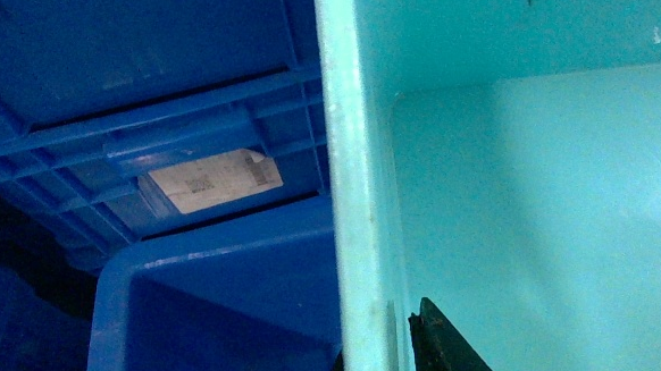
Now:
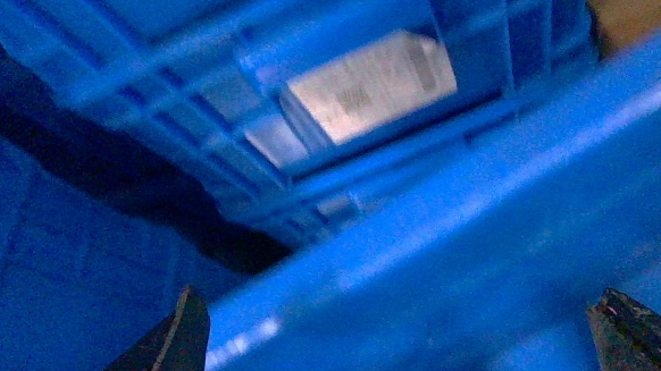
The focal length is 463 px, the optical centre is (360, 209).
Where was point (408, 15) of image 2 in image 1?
[243, 137]
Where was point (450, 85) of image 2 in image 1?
[277, 182]
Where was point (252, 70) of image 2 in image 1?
[117, 159]
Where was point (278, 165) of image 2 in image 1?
[130, 226]
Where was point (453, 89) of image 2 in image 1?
[279, 184]
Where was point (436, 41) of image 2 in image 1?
[264, 155]
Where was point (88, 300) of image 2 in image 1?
out of view
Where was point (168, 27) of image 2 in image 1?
[50, 120]
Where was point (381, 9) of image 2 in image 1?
[222, 133]
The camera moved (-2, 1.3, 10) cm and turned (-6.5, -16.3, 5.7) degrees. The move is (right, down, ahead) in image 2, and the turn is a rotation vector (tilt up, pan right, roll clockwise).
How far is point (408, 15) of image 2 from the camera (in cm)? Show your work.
In image 1: (243, 137)
Lens distortion: small
With the camera's turn undone = (243, 137) rotated by (6.5, 16.3, -5.7) degrees = (367, 90)
Disparity in y = 90 - 15 = 75 px
Pixels from centre = 90 - 209 = -119 px
Depth = (focal length * move down - pixels from centre * move ahead) / disparity = (463 * 1.3 - (-119) * 10) / 75 = (601.9 - (-1190)) / 75 = 1791.9 / 75 = 23.9 cm
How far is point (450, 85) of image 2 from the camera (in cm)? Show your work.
In image 1: (277, 182)
Lens distortion: small
With the camera's turn undone = (277, 182) rotated by (6.5, 16.3, -5.7) degrees = (405, 131)
Disparity in y = 131 - 85 = 46 px
Pixels from centre = 131 - 209 = -78 px
Depth = (focal length * move down - pixels from centre * move ahead) / disparity = (463 * 1.3 - (-78) * 10) / 46 = (601.9 - (-780)) / 46 = 1381.9 / 46 = 30.0 cm
